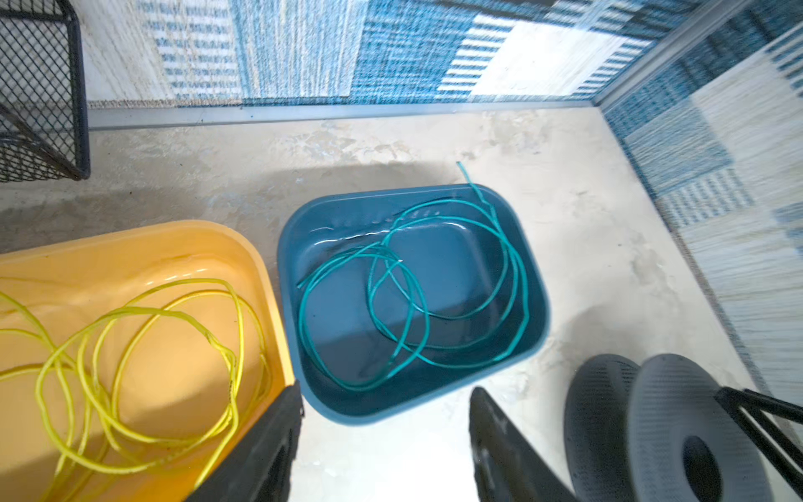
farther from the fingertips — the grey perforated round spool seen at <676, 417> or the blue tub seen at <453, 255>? grey perforated round spool
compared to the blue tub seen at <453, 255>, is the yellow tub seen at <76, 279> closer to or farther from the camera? closer
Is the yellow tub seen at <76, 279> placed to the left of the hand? yes
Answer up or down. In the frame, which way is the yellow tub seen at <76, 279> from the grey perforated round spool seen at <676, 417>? up
